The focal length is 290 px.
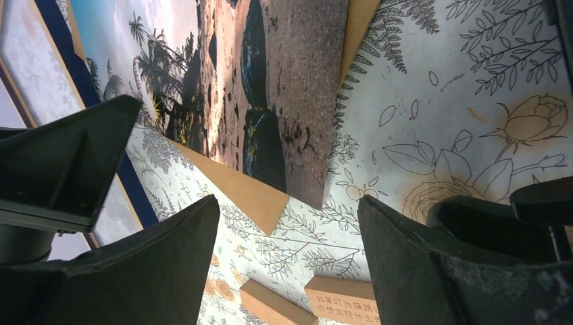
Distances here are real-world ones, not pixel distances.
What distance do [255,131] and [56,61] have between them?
354mm

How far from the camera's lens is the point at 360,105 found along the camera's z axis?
0.485 ft

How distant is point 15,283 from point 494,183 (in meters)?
0.152

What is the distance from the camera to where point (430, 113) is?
5.10 inches

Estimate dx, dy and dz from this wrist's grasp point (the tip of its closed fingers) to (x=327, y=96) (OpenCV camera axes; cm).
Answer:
(2.1, -5.4, 0.3)

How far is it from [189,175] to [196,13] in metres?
0.141

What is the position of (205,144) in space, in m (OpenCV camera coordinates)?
(-0.066, -0.017, 0.232)

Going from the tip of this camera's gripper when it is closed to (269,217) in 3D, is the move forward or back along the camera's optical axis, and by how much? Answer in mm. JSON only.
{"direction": "forward", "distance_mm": 63}

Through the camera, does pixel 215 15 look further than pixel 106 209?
No

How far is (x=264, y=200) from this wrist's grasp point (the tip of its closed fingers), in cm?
6.2

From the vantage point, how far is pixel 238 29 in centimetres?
17.3

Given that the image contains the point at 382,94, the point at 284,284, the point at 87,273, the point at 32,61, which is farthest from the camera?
the point at 32,61

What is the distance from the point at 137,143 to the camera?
31.6cm

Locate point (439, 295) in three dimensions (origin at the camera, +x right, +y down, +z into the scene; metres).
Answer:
(0.036, 0.031, 0.068)

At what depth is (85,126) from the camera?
6.89 inches

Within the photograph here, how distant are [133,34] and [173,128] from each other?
0.271 ft

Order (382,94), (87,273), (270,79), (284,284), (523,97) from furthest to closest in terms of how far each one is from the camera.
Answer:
(284,284) → (270,79) → (382,94) → (523,97) → (87,273)

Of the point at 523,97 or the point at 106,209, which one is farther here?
the point at 106,209

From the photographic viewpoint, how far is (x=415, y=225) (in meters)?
0.099

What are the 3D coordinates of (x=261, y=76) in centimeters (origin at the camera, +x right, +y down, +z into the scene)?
(-1.7, -5.3, 17.5)

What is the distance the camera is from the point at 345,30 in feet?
0.443

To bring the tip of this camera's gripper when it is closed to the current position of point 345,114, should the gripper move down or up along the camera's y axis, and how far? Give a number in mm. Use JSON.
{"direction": "up", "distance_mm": 46}

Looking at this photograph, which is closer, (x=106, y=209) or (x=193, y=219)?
(x=193, y=219)

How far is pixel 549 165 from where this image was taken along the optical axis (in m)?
0.110

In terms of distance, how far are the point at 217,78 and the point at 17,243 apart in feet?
0.560

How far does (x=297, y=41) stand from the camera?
0.502 ft

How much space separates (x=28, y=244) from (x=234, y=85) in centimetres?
17.6
